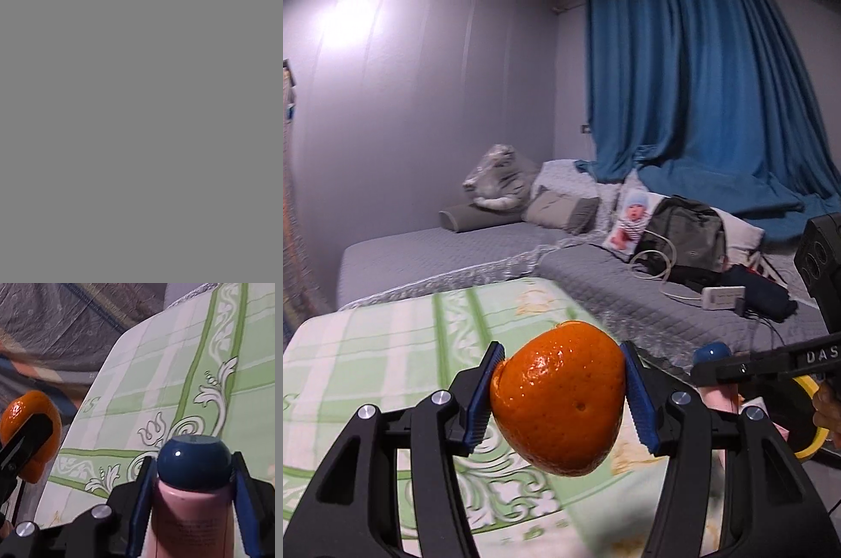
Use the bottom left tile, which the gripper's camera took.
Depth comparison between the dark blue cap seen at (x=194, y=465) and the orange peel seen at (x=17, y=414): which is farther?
The orange peel
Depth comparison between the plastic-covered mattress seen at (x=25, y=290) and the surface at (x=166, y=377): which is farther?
The plastic-covered mattress seen at (x=25, y=290)
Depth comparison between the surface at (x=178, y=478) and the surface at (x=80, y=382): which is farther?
The surface at (x=80, y=382)
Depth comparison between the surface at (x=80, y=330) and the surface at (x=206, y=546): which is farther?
The surface at (x=80, y=330)
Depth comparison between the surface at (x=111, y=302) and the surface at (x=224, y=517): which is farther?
The surface at (x=111, y=302)
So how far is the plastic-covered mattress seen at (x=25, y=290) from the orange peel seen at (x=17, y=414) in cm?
About 168.4 cm
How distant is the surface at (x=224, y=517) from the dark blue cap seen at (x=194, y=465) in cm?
About 3.0 cm
